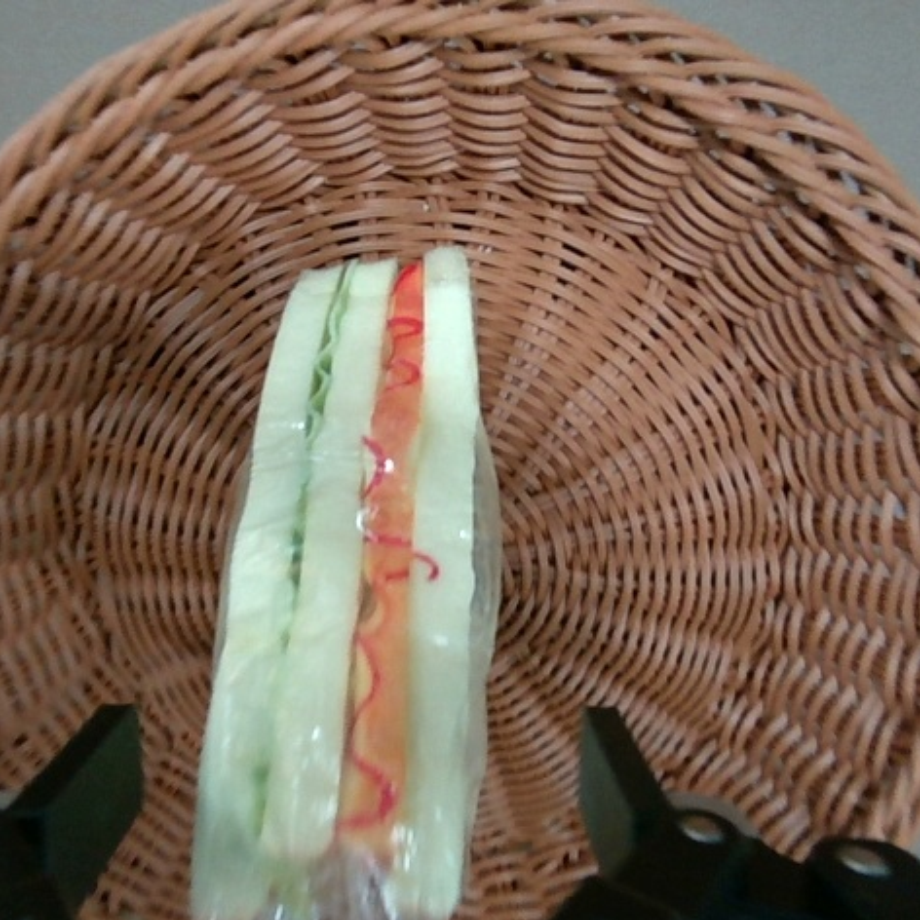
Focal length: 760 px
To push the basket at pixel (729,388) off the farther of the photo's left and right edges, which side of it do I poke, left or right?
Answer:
right
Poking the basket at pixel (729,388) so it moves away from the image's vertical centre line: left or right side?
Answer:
left
